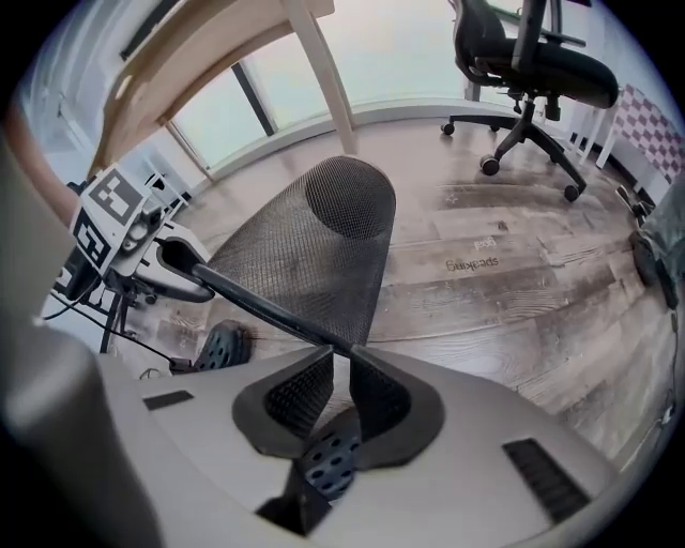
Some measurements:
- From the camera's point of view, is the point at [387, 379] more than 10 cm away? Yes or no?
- No.
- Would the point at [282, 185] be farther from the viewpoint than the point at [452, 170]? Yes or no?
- Yes.
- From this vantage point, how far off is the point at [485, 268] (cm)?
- ~27.3 cm.
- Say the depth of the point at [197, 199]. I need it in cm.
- ~105.5 cm.
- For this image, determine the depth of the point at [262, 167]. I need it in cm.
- ~85.2 cm.
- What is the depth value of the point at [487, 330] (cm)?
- ~22.3 cm.
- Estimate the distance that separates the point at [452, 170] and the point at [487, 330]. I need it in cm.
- ~49.9 cm.
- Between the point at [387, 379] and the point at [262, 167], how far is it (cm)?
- ~117.2 cm.
